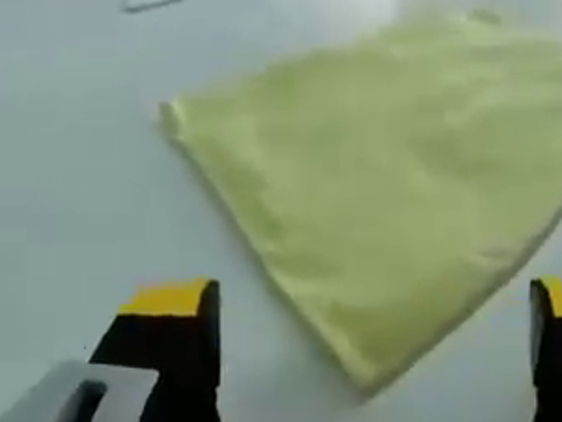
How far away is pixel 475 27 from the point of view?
330 mm

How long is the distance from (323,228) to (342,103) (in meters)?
0.108

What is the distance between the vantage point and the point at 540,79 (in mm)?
277

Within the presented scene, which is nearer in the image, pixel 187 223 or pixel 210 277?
pixel 210 277

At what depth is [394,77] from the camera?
0.280 m

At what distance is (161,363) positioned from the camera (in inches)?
3.27

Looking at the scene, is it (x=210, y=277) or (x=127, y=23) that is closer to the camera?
(x=210, y=277)

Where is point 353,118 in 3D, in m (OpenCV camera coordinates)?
(0.048, -0.061, 0.253)

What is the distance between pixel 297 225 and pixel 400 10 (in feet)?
0.987

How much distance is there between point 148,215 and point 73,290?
2.38 inches

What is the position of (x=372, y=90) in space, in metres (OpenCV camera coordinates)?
(0.065, -0.086, 0.270)

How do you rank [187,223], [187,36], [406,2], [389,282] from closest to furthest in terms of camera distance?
[389,282] → [187,223] → [187,36] → [406,2]

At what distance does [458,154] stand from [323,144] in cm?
8.4

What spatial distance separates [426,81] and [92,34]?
33.8 cm

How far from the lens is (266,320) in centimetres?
17.3

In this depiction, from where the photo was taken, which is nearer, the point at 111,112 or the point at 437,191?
the point at 437,191

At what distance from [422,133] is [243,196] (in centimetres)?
12.2

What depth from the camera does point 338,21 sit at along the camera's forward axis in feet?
1.140

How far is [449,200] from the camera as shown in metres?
0.205

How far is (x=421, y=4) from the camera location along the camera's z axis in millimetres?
376

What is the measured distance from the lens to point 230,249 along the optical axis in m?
0.197

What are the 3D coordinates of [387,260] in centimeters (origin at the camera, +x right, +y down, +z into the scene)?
(5.0, 2.5, 18.5)

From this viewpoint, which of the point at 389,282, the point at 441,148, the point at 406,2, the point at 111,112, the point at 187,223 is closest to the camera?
the point at 389,282
